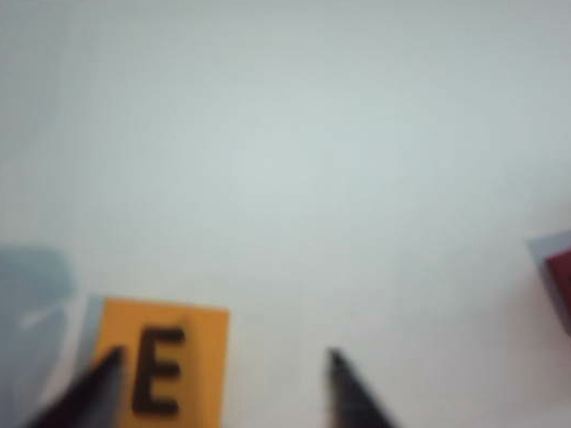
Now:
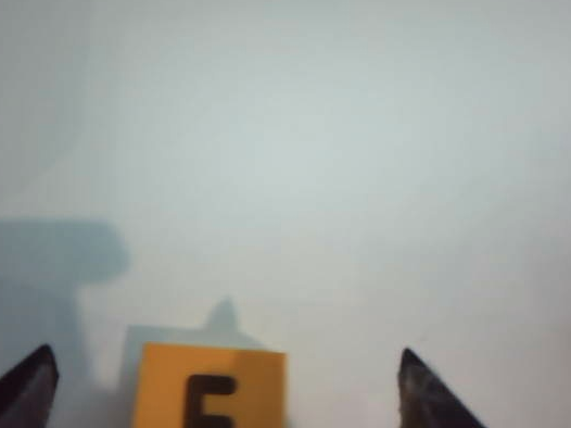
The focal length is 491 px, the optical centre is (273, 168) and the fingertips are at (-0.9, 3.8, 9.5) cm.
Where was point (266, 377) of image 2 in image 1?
[211, 332]
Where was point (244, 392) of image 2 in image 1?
[191, 344]
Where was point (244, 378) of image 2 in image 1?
[192, 332]
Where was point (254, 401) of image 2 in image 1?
[199, 352]
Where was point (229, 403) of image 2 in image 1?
[177, 353]
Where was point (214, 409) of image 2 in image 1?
[164, 358]
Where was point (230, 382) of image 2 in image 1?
[179, 336]
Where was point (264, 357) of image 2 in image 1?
[210, 315]
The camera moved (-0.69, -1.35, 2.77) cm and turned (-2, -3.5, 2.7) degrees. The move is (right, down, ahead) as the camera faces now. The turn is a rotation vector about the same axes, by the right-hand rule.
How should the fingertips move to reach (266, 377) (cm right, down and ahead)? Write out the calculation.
Match in image 1: (211, 332)
Lens distortion: small
Corrected for the turn = (211, 332) rotated by (2, 3.5, -2.7) degrees = (249, 314)
Disparity in y = 314 - 377 = -63 px
Pixels from centre = 314 - 168 = 146 px
Depth = (focal length × move down - pixels from centre × move ahead) / disparity = (491 × (-1.35) - 146 × 2.77) / (-63) = (-662.85 - 404.42) / (-63) = -1067.27 / (-63) = 16.9 cm
Right of the camera = (x - centre x) × depth / focal length = (266 - 273) × 16.9 / 491 = -0.2 cm
Down from the camera = (y - centre y) × depth / focal length = (377 - 168) × 16.9 / 491 = 7.2 cm
From the fingertips = (right, down, depth) - fingertips = (-0.2, 7.2, 16.9) - (-0.9, 3.8, 9.5) = (0.7, 3.4, 7.4) cm
Between the fingers? no
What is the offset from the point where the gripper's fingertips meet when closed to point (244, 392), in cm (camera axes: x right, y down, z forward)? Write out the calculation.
Match in image 1: (191, 344)
Lens distortion: small
Corrected for the turn = (191, 344) rotated by (2, 3.5, -2.7) degrees = (230, 327)
Disparity in y = 327 - 392 = -65 px
Pixels from centre = 327 - 168 = 159 px
Depth = (focal length × move down - pixels from centre × move ahead) / disparity = (491 × (-1.35) - 159 × 2.77) / (-65) = (-662.85 - 440.43) / (-65) = -1103.28 / (-65) = 17.0 cm
Right of the camera = (x - centre x) × depth / focal length = (244 - 273) × 17.0 / 491 = -1.0 cm
Down from the camera = (y - centre y) × depth / focal length = (392 - 168) × 17.0 / 491 = 7.8 cm
From the fingertips = (right, down, depth) - fingertips = (-1.0, 7.8, 17.0) - (-0.9, 3.8, 9.5) = (-0.1, 4.0, 7.5) cm
Between the fingers? no
